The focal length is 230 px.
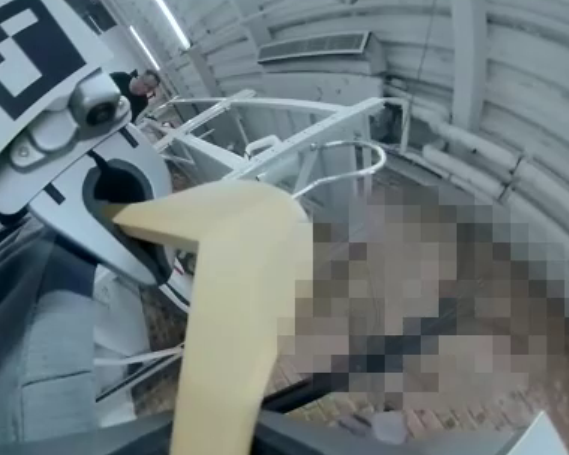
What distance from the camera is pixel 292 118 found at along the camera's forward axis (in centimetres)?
104.1

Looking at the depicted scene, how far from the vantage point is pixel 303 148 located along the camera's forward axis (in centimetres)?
72.3

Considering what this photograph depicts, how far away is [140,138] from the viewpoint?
0.436 ft

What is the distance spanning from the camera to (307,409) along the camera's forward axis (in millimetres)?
725

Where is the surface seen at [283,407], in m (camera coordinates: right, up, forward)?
(0.020, -0.366, 0.382)

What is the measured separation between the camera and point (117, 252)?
0.366ft

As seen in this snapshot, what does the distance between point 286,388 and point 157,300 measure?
1.193m

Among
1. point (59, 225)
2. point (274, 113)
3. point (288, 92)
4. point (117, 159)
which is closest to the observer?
point (59, 225)

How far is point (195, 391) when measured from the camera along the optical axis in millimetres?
57

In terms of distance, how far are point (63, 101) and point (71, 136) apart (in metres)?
0.020

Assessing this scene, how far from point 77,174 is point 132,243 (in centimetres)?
5.4

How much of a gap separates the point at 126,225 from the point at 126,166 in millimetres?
42

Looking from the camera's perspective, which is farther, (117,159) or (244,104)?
(244,104)

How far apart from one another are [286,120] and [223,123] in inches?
24.56

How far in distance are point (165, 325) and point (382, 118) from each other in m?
1.985

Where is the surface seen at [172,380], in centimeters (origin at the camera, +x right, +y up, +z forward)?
(-53.3, -76.3, 86.2)

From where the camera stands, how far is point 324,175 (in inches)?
46.35

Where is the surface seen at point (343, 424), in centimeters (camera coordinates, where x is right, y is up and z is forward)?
(12.3, -31.4, 29.8)

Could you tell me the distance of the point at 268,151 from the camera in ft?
2.283

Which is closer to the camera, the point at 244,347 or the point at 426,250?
the point at 244,347

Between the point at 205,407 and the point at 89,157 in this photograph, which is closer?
the point at 205,407

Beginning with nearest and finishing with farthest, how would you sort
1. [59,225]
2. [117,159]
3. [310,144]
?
[59,225] < [117,159] < [310,144]

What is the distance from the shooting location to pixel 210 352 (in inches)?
2.60
